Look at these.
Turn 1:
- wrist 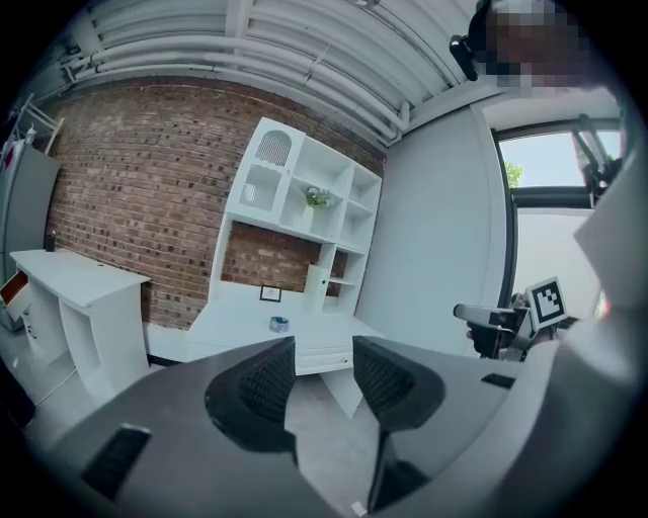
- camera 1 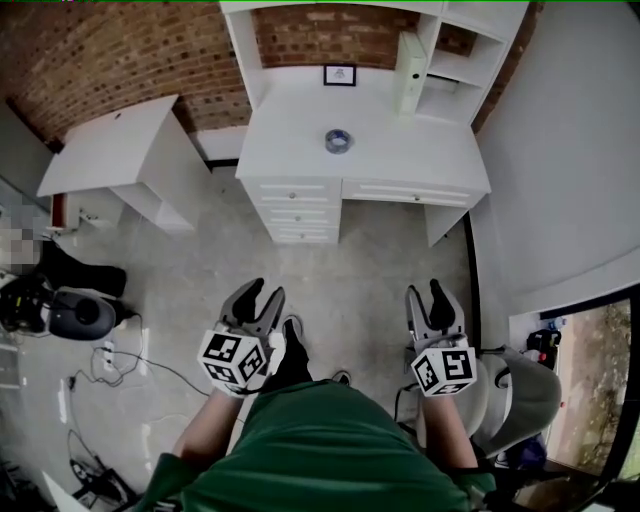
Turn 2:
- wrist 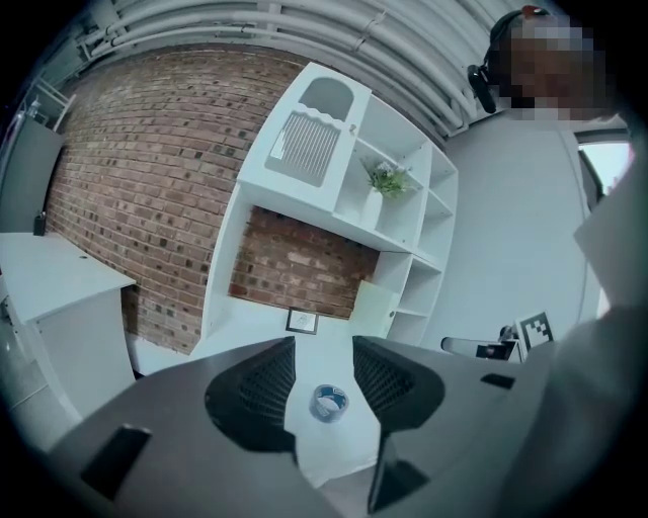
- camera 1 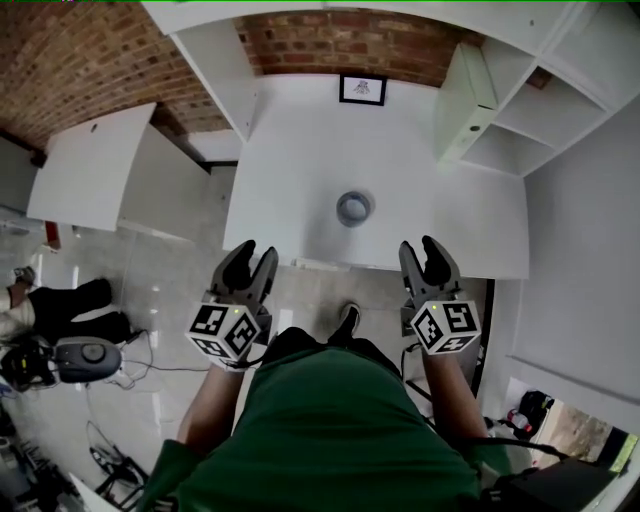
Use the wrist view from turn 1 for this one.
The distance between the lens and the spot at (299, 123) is 1151 millimeters.
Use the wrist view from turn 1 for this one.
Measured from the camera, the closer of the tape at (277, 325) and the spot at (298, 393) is the tape at (277, 325).
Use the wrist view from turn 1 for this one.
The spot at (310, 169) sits 1148 millimeters from the camera.
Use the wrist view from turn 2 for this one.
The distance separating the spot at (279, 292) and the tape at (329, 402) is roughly 552 millimeters.
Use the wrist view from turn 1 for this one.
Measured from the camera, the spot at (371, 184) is 1268 millimeters away.
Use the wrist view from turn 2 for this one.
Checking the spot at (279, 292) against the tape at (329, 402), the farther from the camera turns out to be the spot at (279, 292).
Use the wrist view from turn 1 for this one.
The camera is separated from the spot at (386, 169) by 1619 millimeters.
